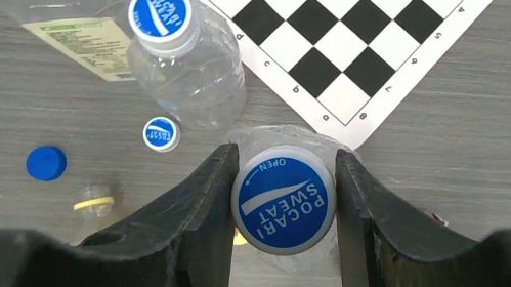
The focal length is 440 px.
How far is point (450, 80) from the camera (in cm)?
42.6
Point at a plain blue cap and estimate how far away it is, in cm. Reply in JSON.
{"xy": [47, 158], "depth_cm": 38.2}
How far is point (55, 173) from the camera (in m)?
0.382
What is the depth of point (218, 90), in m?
0.283
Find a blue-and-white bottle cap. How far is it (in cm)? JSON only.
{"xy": [285, 183], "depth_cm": 12.2}
